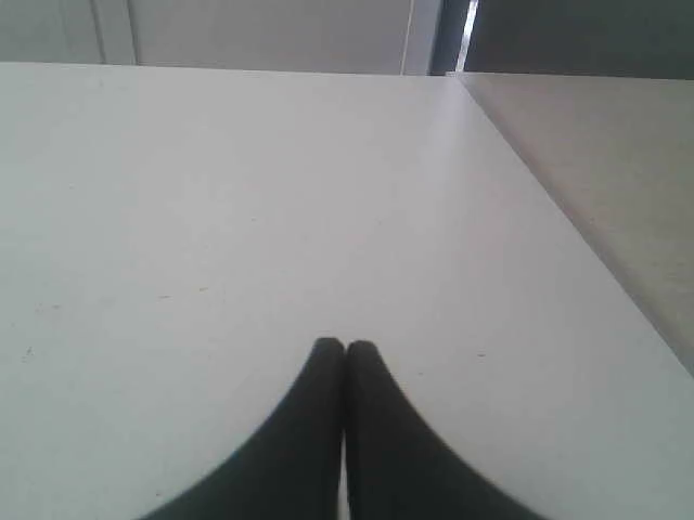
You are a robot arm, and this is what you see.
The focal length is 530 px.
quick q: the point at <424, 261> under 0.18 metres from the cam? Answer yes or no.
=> no
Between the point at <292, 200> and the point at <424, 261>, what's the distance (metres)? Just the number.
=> 0.130
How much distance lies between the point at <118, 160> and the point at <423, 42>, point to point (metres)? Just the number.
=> 0.604
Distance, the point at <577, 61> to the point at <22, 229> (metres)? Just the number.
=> 0.865
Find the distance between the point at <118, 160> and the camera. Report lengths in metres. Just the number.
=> 0.499
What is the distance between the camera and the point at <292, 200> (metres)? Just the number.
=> 0.458
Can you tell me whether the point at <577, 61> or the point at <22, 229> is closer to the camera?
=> point at <22, 229>
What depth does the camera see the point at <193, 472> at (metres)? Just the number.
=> 0.260
